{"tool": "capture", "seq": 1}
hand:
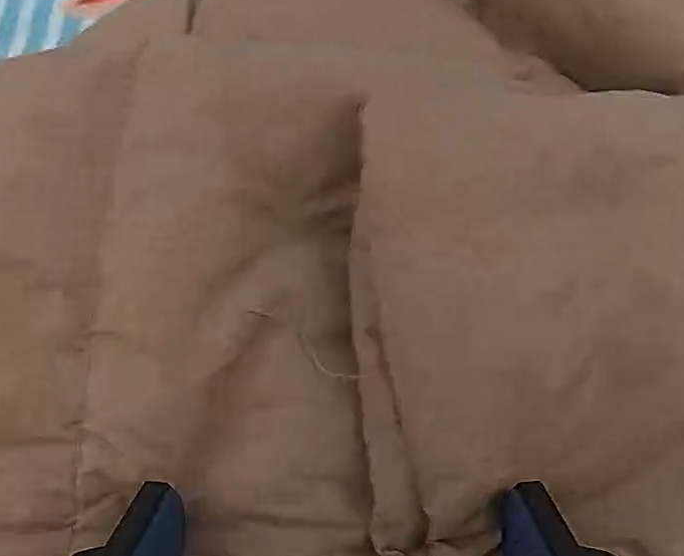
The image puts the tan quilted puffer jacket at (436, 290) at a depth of 11.8cm.
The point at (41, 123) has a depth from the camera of 13.7cm.
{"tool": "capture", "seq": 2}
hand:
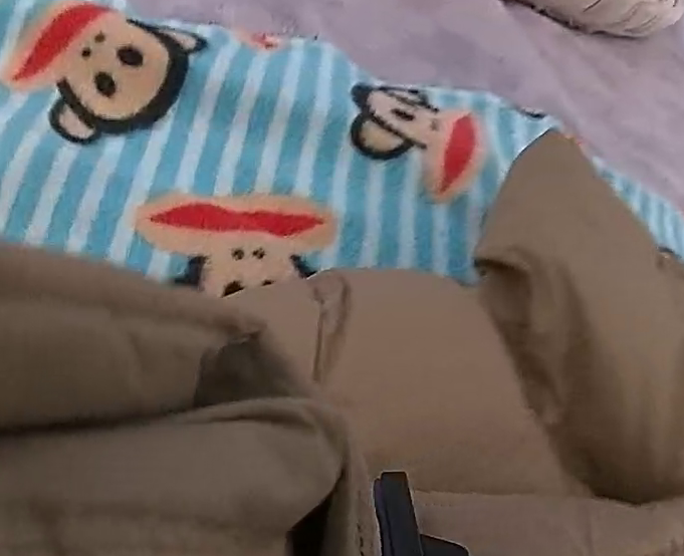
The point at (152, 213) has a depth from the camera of 21.3cm.
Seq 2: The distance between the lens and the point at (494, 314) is 20.0cm.
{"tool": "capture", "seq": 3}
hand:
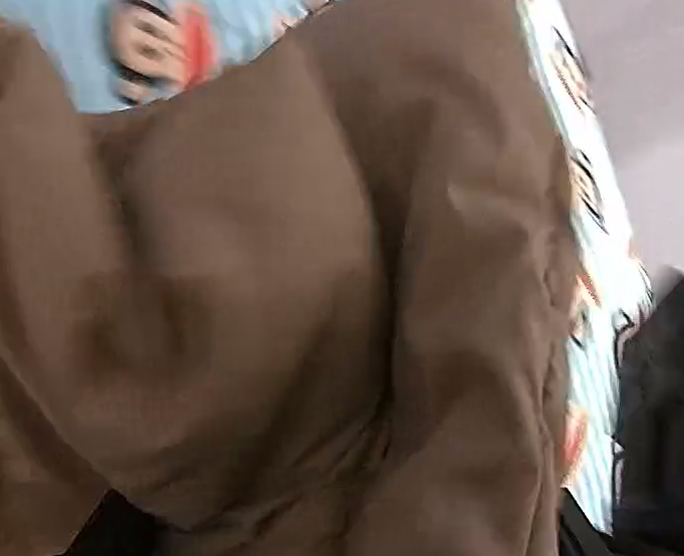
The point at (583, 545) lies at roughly 8.9cm from the camera.
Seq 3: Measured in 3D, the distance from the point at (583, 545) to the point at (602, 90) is 129.2cm.
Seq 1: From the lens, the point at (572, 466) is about 10.4cm away.
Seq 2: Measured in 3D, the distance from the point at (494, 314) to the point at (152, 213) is 12.3cm.
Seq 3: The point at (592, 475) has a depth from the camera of 42.0cm.
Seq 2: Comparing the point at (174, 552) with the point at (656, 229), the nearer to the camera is the point at (174, 552).
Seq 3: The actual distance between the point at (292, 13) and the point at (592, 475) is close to 38.5cm.
